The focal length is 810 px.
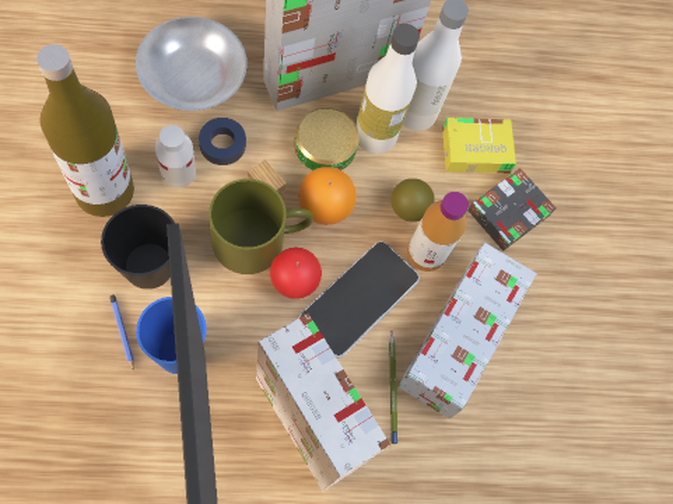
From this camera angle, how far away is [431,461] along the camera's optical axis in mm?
975

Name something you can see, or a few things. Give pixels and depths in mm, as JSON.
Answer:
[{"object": "phone", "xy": [361, 297], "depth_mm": 1029}, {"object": "box", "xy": [511, 209], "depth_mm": 1071}, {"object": "bottle", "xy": [83, 137], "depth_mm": 858}]

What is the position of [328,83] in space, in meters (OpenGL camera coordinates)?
(-0.011, 0.228, -1.100)

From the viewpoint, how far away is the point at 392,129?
3.451ft

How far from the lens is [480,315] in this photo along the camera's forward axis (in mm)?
973

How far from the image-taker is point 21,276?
1.001 meters

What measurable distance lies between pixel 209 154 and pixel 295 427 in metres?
0.385

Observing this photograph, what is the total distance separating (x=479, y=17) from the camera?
1.208 m

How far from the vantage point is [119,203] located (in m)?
1.024

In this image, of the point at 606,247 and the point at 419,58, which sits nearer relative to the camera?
the point at 419,58

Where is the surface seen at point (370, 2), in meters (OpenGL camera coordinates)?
(0.040, 0.295, -0.959)

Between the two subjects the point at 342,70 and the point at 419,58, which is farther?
the point at 342,70

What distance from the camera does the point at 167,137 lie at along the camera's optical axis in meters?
0.977

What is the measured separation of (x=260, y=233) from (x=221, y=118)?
0.167 m

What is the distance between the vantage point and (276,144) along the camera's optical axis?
3.609 ft

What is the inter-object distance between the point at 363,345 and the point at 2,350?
1.419 ft

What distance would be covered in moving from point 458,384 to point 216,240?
330 millimetres
